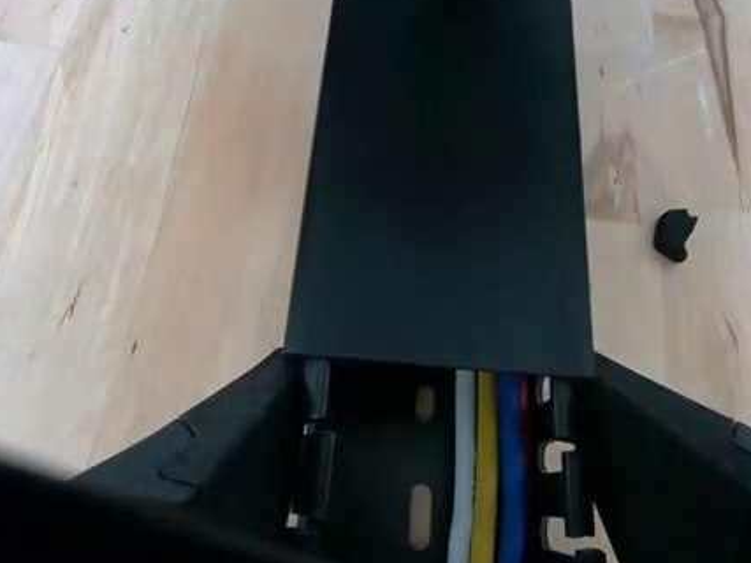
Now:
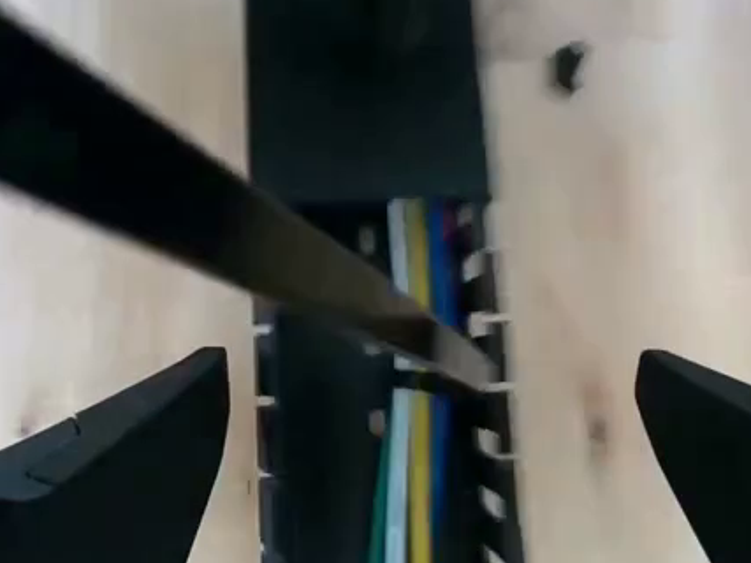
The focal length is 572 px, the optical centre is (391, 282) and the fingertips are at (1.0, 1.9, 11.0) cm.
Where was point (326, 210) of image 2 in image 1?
[379, 365]
